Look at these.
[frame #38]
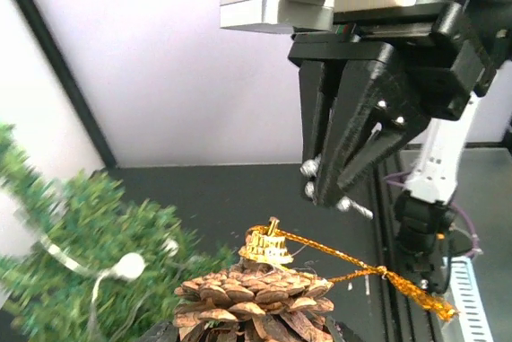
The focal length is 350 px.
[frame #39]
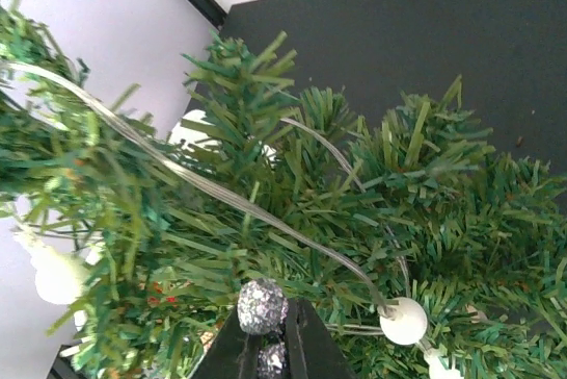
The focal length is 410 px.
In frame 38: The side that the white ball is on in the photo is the left.
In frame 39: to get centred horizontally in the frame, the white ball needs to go left.
